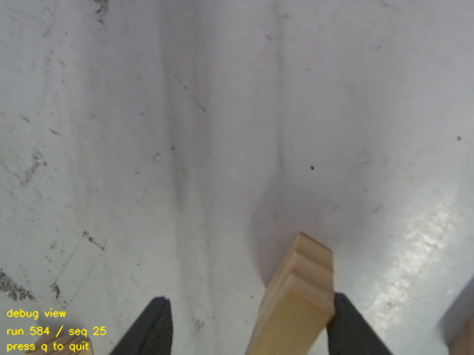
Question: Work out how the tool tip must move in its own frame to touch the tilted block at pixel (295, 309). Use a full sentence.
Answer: The end effector reaches the tilted block at pixel (295, 309) with its fingertips after moving 14 mm right, 8 mm up and 4 mm back.

